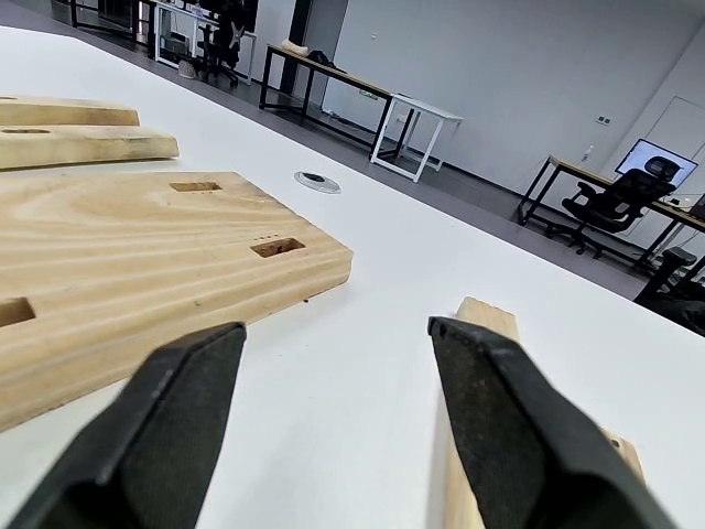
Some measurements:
> Guess how far pixel (305,225) is from the lens. In inches, please. Tell me briefly.
About 10.1 inches.
> How far does the camera sit from pixel (94,218) in inches? Answer in a sentence.
It's roughly 7.1 inches from the lens.
> depth from camera for pixel (213,240)
In inches, please. Tell me briefly.
Roughly 7.9 inches.
> Can you tell me whether pixel (194,216) or pixel (336,435) is closer to the camera? Answer in a sentence.
Pixel (336,435) is closest.
